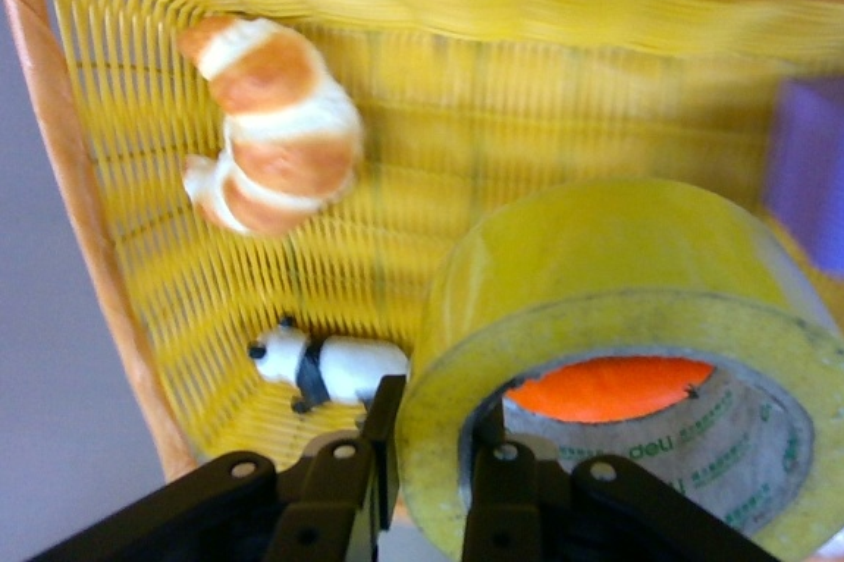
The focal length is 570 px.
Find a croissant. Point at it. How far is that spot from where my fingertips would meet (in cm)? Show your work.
Where the fingertips would meet: pixel (438, 431), depth ≈ 16.4 cm
Croissant: pixel (291, 128), depth ≈ 22.4 cm
Forward = object depth - fingertip depth = 22.4 - 16.4 = 6.0 cm
Right of the fingertips ≈ -6.2 cm
Down from the fingertips ≈ -9.7 cm
Straight-line distance = √(forward² + right² + down²) = √(6.0² + (-6.2)² + (-9.7)²) = 13.0 cm
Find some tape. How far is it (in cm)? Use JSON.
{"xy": [581, 272], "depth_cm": 10.5}
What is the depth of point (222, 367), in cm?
32.1
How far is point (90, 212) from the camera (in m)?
0.240
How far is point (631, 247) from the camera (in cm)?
10.8
